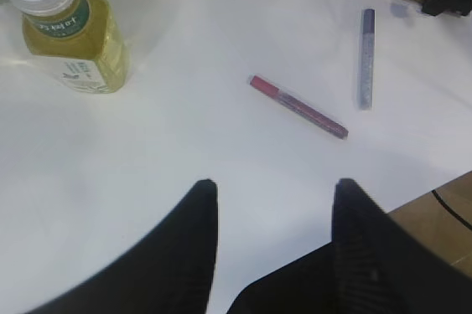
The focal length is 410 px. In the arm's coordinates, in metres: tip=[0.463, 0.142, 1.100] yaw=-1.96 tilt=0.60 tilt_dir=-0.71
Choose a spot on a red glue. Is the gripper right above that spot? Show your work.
Red glue: at (298, 107)
Spot straight below the gripper: (206, 188)
Gap right in the image ≈ 0.102 m
Gap up in the image ≈ 0.093 m
Image right, in the arm's axes = (cos(yaw), sin(yaw)) = (cos(-1.96), sin(-1.96)) = (-0.379, -0.925)
Image up, in the arm's axes = (-sin(yaw), cos(yaw)) = (0.925, -0.379)
Move = gap right * image right + gap up * image up = 0.102 * (-0.379, -0.925) + 0.093 * (0.925, -0.379) = (0.047, -0.130) m
Target = tip + move = (0.463, 0.142) + (0.047, -0.130) = (0.510, 0.012) m
Length of the move = sqrt(0.047^2 + (-0.130)^2) = 0.138 m
Lined up (within 0.02 m)? 0.138 >= 0.02, so no
